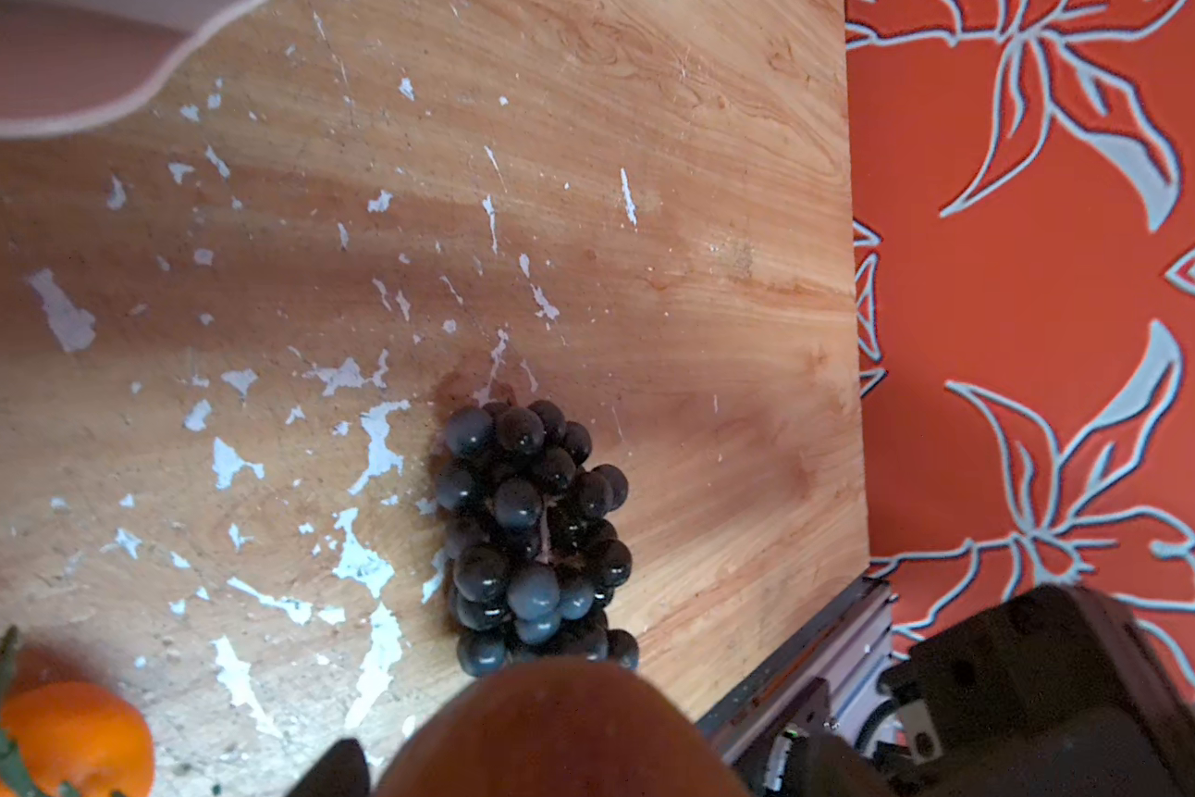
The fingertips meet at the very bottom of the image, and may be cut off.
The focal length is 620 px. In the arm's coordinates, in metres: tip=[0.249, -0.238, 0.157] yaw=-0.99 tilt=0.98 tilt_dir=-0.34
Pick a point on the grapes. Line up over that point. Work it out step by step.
Grapes: pixel (528, 530)
Spot straight below the gripper: (218, 615)
Error right in the image ≈ 0.090 m
Error up in the image ≈ 0.019 m
Image right, in the arm's axes = (cos(yaw), sin(yaw)) = (cos(-0.99), sin(-0.99)) = (0.549, -0.836)
Image up, in the arm's axes = (-sin(yaw), cos(yaw)) = (0.836, 0.549)
Move = error right · image right + error up · image up = 0.090 · (0.549, -0.836) + 0.019 · (0.836, 0.549) = (0.065, -0.065) m
Target = tip + move = (0.249, -0.238) + (0.065, -0.065) = (0.314, -0.303) m
Length of the move = √(0.065² + (-0.065)²) = 0.092 m
Lined up already (within 0.02 m)? 0.092 ≥ 0.02, so no
